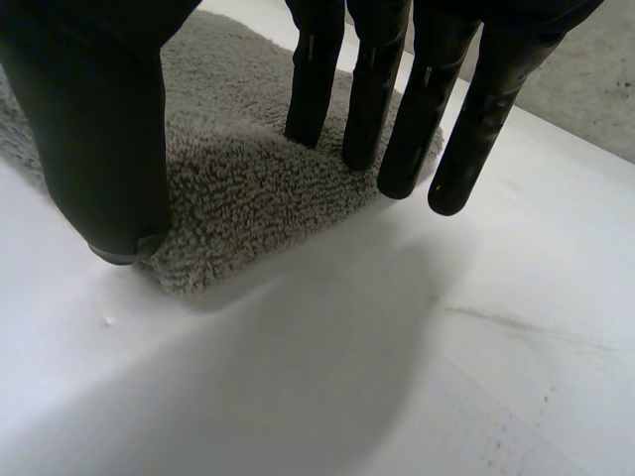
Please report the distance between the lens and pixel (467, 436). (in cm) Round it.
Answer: ~11 cm
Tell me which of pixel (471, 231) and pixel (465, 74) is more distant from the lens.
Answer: pixel (465, 74)
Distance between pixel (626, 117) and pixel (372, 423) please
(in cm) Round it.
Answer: ~59 cm
